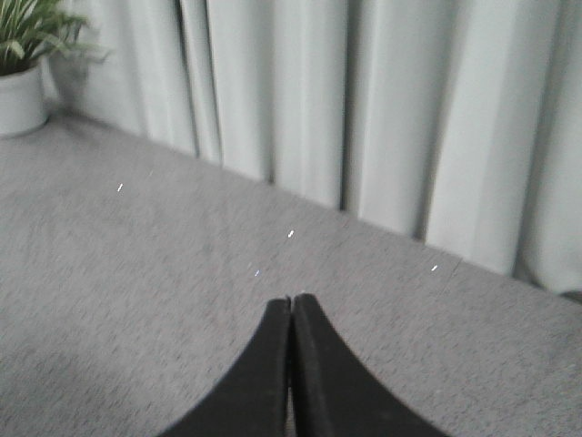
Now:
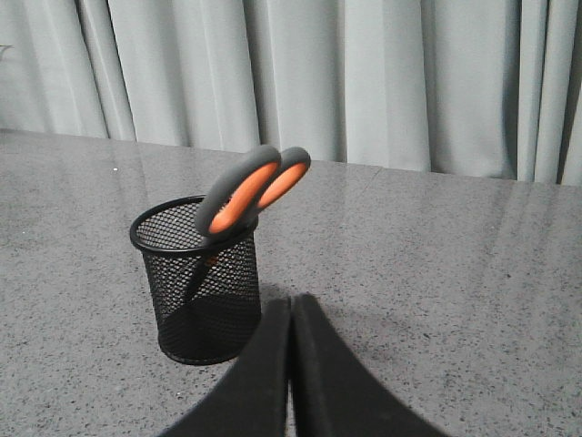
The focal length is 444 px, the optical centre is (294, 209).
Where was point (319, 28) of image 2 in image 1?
[420, 111]
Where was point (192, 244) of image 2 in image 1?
hidden
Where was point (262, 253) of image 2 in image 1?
hidden
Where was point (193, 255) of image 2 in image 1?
out of view
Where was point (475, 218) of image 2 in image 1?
[547, 373]
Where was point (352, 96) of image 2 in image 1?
[442, 184]
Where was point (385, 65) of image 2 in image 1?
[484, 168]
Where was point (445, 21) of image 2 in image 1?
[562, 131]
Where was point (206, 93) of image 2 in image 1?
[294, 141]
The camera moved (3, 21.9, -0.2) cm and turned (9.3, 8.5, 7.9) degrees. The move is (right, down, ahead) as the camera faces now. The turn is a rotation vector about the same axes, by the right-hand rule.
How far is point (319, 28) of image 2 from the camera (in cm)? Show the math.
Same point in image 1: (420, 111)
Lens distortion: small
With the camera's turn undone = (420, 111) rotated by (-9.3, -8.5, -7.9) degrees = (340, 175)
Shift in y = 175 - 28 = 147 px
Pixels from centre = 175 - 209 = -34 px
Depth = (focal length * move down - pixels from centre * move ahead) / shift = (444 * 21.9 - (-34) * (-0.2)) / 147 = (9723.6 - 6.8) / 147 = 9716.8 / 147 = 66.1 cm
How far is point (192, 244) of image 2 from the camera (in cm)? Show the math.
Same point in image 1: hidden, so can't triangulate
Depth by eye: about 36.2 cm
